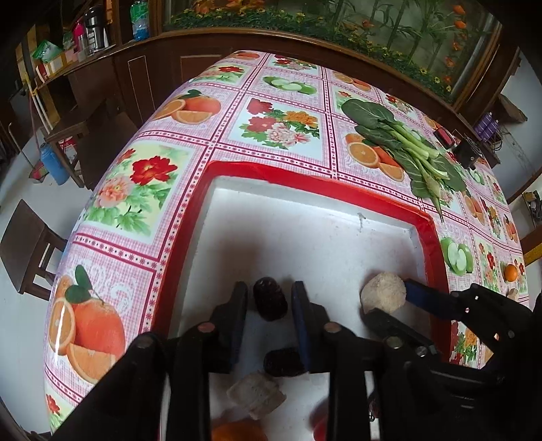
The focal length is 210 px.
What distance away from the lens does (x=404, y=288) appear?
0.396 ft

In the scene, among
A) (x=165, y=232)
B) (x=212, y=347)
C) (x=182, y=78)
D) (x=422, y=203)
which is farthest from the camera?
(x=182, y=78)

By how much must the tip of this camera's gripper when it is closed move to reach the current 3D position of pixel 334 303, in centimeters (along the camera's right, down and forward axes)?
(4.6, 1.3, 0.3)

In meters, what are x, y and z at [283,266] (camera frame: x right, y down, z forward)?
(0.010, 0.022, 0.140)

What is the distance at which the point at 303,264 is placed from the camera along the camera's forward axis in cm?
14.3

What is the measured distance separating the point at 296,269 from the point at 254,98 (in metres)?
0.224

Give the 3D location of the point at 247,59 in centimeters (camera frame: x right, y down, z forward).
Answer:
(-4.1, -34.1, 30.0)

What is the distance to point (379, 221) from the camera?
0.169 m

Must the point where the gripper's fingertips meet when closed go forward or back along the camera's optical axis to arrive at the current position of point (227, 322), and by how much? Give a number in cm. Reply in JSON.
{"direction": "back", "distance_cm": 5.0}

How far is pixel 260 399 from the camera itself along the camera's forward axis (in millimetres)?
82

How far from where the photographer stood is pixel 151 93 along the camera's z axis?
871 millimetres

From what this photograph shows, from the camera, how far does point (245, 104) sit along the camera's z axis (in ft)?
0.721

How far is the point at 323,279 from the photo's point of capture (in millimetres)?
140

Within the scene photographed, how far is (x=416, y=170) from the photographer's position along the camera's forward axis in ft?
0.685

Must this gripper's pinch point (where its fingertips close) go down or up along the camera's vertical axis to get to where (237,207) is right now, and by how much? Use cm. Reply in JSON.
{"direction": "up", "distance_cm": 5.4}

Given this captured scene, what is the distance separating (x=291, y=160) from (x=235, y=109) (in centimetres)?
10.1

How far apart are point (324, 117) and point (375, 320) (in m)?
0.244

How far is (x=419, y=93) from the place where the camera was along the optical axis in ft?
2.412

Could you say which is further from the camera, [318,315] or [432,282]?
[432,282]

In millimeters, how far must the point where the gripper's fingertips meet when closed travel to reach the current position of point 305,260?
34

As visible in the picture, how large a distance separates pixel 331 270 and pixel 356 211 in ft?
0.188

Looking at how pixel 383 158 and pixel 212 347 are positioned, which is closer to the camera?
pixel 212 347

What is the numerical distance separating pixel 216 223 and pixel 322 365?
0.115 metres

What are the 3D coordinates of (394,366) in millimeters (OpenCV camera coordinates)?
(42, 44, 49)

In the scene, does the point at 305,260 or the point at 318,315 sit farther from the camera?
the point at 305,260

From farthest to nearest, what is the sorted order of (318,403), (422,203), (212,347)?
1. (422,203)
2. (318,403)
3. (212,347)

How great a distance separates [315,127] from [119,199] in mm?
221
